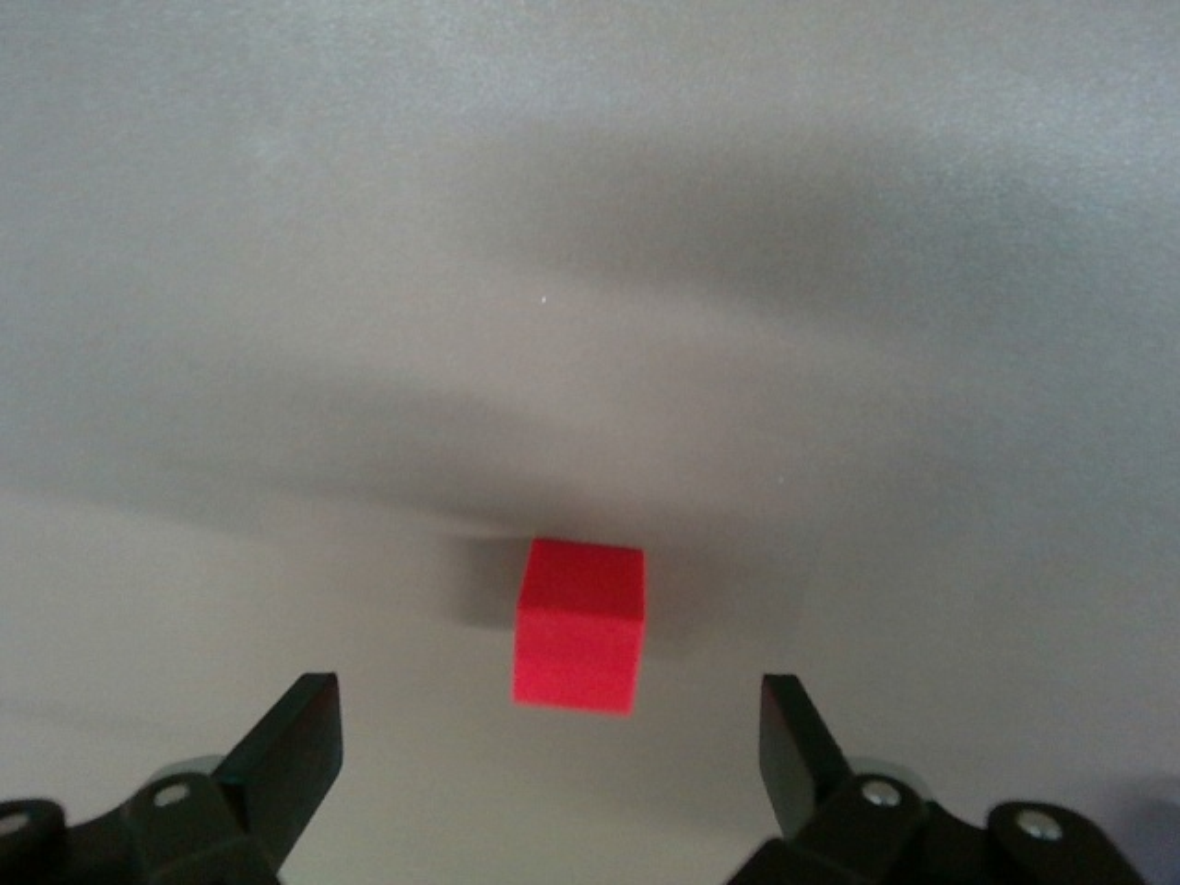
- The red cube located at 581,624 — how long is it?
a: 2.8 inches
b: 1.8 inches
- b
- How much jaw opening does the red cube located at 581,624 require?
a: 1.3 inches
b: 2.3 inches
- a
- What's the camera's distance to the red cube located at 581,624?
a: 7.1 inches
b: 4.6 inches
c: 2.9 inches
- a
